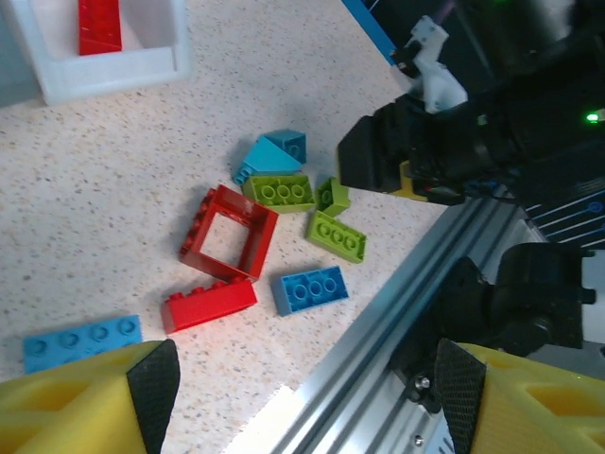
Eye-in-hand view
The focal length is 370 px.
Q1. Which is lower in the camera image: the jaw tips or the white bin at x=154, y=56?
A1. the jaw tips

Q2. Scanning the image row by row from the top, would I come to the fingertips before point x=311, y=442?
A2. yes

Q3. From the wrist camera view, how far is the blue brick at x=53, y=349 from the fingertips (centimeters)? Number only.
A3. 19.8

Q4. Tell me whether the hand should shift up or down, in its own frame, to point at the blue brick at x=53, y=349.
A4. down

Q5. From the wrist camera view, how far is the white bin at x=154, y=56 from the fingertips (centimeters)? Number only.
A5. 29.9

